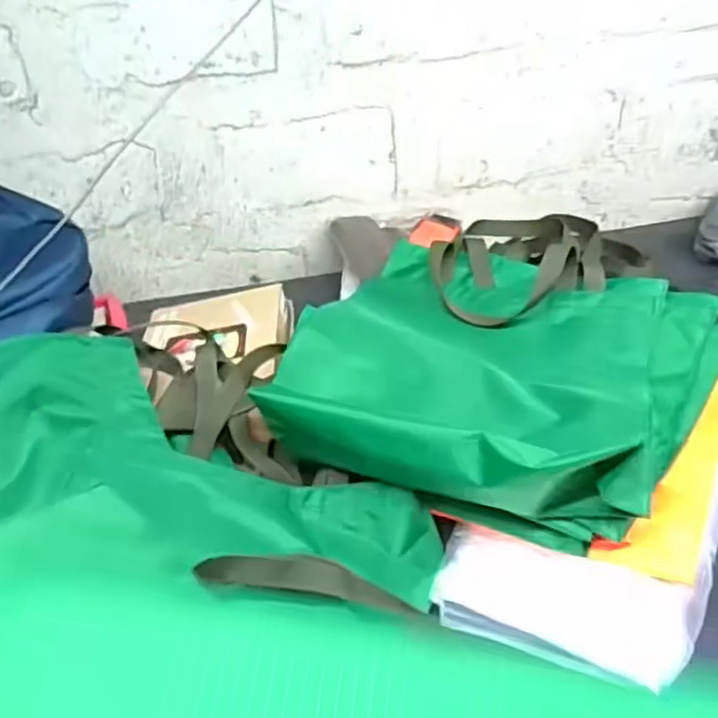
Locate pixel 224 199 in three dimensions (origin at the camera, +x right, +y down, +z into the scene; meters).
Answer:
(-0.241, -0.285, 1.143)

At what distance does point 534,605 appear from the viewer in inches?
22.90

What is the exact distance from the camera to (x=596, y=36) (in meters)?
1.084

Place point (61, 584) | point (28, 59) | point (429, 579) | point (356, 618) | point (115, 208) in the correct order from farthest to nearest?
1. point (115, 208)
2. point (28, 59)
3. point (429, 579)
4. point (356, 618)
5. point (61, 584)

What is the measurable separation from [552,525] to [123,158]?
35.88 inches

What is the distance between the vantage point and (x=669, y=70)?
1.129 metres

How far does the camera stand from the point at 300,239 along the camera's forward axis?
1183 mm

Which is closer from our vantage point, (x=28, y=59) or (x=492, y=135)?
(x=28, y=59)

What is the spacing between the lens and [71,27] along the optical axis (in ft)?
3.187

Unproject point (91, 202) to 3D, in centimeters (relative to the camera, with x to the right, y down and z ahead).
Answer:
(-47.0, -27.4, 111.5)

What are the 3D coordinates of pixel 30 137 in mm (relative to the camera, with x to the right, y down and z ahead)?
(-540, -364, 1046)

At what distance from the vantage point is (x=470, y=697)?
531 millimetres

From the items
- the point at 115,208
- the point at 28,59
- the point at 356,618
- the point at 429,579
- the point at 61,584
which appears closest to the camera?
the point at 61,584

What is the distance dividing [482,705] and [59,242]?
26.84 inches

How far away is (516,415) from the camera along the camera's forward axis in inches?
25.21

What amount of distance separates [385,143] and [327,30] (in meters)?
0.202

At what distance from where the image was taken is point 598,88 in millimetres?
1133

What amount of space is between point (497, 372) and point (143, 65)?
76.0cm

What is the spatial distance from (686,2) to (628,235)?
393mm

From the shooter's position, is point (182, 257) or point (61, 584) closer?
point (61, 584)

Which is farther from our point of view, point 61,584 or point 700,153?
point 700,153

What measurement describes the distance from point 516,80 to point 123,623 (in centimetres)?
104.7

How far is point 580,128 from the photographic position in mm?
1163
